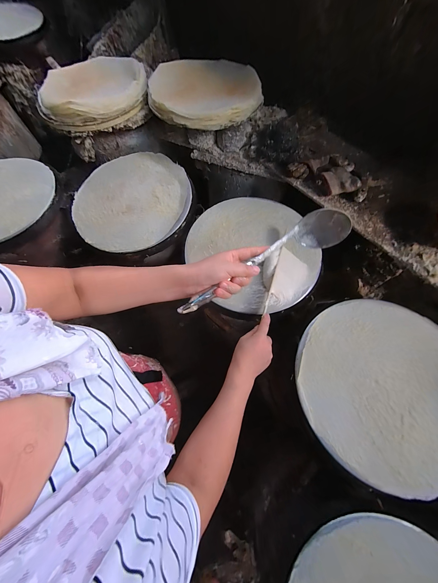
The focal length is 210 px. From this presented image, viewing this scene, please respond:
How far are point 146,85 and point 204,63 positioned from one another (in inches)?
8.96

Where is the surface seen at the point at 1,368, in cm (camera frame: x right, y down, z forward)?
(-16.8, 6.0, 16.3)

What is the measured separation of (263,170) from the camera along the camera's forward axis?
0.727 meters

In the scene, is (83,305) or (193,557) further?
(83,305)

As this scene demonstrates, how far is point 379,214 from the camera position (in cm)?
60.6

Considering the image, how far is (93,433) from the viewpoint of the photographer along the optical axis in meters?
0.210

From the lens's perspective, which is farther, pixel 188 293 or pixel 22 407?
pixel 188 293

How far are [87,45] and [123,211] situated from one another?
4.183 ft

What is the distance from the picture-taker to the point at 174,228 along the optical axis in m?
0.621

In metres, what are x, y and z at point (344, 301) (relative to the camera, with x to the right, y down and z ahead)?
(0.307, 0.026, 0.517)

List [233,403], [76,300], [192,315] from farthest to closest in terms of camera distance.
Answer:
[192,315] > [233,403] > [76,300]

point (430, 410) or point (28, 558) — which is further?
point (430, 410)

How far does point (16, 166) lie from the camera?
2.391 feet

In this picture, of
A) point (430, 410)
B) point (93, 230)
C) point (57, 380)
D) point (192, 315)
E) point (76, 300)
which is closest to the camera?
point (57, 380)

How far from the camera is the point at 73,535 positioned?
14.4cm

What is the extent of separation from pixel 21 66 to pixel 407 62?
1.849 meters

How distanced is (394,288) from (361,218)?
28.1 cm

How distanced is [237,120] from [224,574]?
1404 mm

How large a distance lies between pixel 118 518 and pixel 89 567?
1.21 inches

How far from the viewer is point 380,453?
397 millimetres

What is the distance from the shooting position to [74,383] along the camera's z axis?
0.234 metres

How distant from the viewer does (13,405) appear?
0.169 m

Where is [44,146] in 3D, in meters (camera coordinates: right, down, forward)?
(-1.258, -1.045, 1.519)
